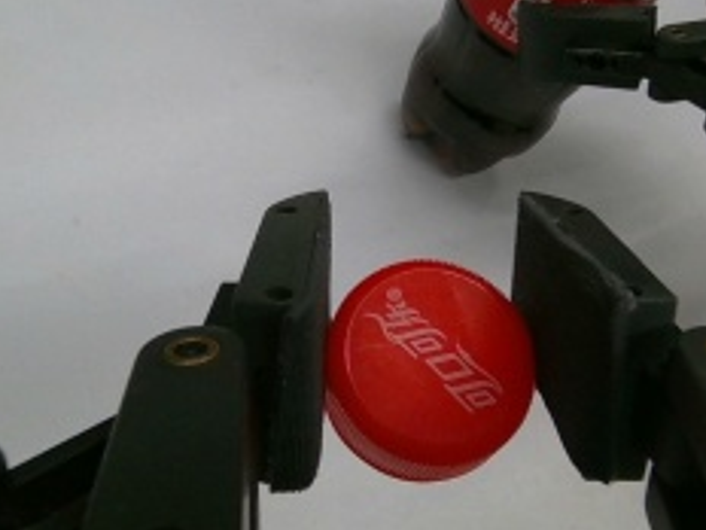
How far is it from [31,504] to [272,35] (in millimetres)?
238

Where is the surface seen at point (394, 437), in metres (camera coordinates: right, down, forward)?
(0.005, 0.022, 0.085)

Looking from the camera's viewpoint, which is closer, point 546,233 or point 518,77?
point 546,233

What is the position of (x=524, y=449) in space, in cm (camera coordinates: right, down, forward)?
(6.3, 6.7, 24.0)

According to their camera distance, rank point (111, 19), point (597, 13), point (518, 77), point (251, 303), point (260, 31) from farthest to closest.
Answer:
point (260, 31), point (111, 19), point (518, 77), point (597, 13), point (251, 303)

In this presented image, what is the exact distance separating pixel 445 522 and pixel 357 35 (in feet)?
0.666

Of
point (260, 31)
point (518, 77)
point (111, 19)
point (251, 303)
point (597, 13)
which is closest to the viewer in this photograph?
point (251, 303)

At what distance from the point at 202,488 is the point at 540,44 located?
179mm

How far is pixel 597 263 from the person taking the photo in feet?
0.269

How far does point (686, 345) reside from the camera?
72 mm

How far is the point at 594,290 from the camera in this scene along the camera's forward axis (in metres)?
0.081

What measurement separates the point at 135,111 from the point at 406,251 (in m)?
0.112

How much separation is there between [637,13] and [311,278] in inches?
5.86

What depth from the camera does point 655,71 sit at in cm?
18.4

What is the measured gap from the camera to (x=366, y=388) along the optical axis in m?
0.087

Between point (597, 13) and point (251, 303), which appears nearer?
point (251, 303)

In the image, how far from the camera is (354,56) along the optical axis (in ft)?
0.937

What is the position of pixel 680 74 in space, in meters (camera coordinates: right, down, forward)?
(0.091, -0.053, 0.178)

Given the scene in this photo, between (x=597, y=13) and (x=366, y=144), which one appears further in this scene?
(x=366, y=144)

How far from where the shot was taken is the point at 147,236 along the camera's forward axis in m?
0.220

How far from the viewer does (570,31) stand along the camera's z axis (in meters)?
0.191

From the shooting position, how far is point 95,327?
20.3 cm

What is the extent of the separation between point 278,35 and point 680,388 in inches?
9.47
